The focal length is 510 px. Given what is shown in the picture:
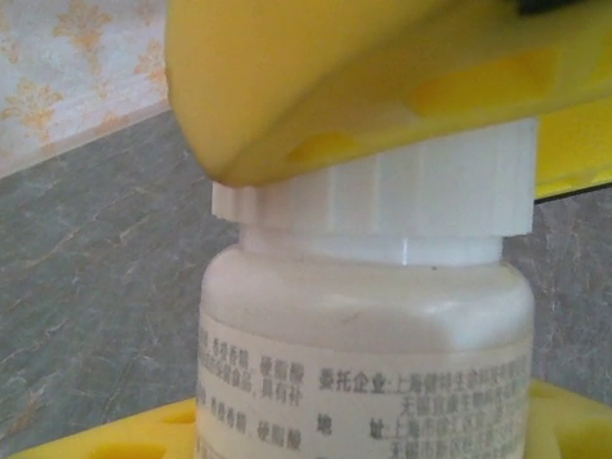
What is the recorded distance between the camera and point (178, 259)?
40.0cm

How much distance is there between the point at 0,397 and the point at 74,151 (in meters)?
0.276

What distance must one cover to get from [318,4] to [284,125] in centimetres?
1.4

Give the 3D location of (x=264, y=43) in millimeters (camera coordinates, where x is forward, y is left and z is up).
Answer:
(43, 3, 16)

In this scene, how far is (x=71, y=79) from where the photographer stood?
532 millimetres

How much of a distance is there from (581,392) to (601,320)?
6.8cm

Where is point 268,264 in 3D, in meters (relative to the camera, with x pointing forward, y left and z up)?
(0.059, 0.004, -0.004)

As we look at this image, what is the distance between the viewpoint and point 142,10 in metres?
0.553

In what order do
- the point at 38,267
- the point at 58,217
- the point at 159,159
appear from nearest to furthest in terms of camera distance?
the point at 38,267, the point at 58,217, the point at 159,159

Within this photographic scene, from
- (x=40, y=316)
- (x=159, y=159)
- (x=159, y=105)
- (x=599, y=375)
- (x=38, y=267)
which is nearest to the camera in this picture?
(x=599, y=375)

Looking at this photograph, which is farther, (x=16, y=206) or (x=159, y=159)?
(x=159, y=159)

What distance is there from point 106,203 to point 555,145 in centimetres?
43.2

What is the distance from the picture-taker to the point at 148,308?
1.194 feet

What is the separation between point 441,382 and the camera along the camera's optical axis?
0.173ft

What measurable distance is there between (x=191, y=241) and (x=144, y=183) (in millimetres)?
98

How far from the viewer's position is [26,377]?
0.323 m

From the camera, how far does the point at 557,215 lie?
437 mm

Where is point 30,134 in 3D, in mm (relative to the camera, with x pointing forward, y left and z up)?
(526, 278, 96)

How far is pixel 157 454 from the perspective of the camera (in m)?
0.073

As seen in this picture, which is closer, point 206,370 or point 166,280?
point 206,370

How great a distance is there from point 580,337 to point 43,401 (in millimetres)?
345

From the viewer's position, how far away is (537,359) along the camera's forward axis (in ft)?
1.068
